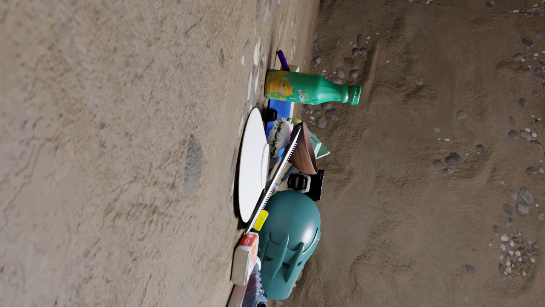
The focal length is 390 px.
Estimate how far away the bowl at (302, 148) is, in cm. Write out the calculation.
Opposite edges: (301, 121), (309, 174)
Physical size ≈ 14.8 cm
Size in pixels = √((309 − 301)² + (174 − 121)²) = 54 px
Distance from the camera = focal length × physical size / size in pixels = 390 × 14.8 / 54 = 106.9 cm
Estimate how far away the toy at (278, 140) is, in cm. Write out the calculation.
Opposite edges: (284, 117), (271, 158)
Physical size ≈ 9.6 cm
Size in pixels = √((284 − 271)² + (158 − 117)²) = 43 px
Distance from the camera = focal length × physical size / size in pixels = 390 × 9.6 / 43 = 87.1 cm
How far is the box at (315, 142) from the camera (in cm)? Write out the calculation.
Opposite edges: (294, 117), (321, 157)
Physical size ≈ 16.5 cm
Size in pixels = √((321 − 294)² + (157 − 117)²) = 48 px
Distance from the camera = focal length × physical size / size in pixels = 390 × 16.5 / 48 = 134.1 cm
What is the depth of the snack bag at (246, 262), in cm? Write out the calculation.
Opposite edges: (249, 231), (241, 285)
Physical size ≈ 11.7 cm
Size in pixels = √((249 − 241)² + (285 − 231)²) = 55 px
Distance from the camera = focal length × physical size / size in pixels = 390 × 11.7 / 55 = 83.0 cm
